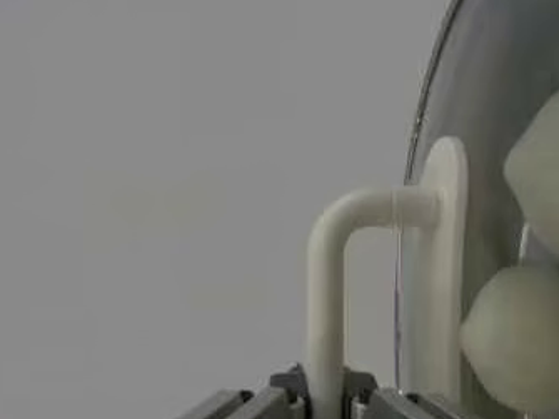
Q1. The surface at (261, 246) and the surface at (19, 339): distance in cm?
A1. Measured in 3D, the distance from the surface at (261, 246) to the surface at (19, 339) is 24.1 centimetres.

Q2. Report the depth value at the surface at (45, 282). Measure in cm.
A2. From the lens, the surface at (45, 282) is about 51.7 centimetres away.

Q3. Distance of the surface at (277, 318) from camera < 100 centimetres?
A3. yes

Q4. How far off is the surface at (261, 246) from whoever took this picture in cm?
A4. Measured from the camera, the surface at (261, 246) is 53.1 centimetres away.

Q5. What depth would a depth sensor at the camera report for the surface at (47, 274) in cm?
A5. The image puts the surface at (47, 274) at a depth of 51.8 centimetres.

